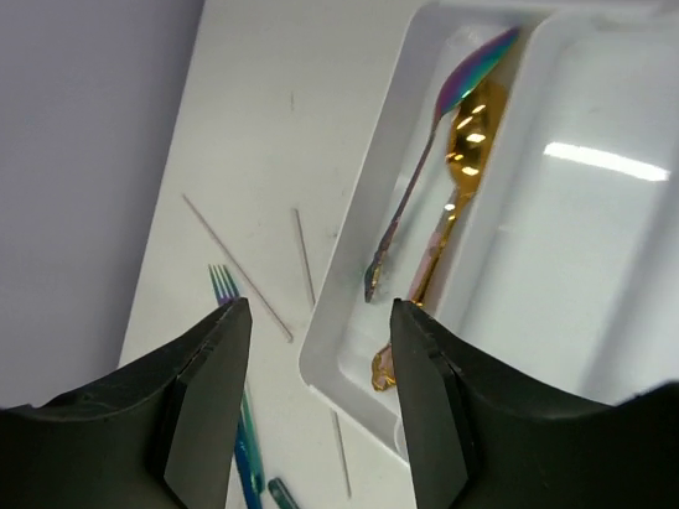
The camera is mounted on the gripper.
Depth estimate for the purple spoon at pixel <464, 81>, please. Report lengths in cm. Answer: 31.8 cm
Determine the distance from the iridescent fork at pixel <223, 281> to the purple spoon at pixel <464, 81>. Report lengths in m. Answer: 0.312 m
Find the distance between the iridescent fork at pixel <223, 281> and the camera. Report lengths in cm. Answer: 50.8 cm
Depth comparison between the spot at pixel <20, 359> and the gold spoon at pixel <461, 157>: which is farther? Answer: the spot at pixel <20, 359>
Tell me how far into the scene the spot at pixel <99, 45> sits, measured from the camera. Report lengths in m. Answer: 0.524 m
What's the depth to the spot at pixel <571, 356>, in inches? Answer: 11.2 in
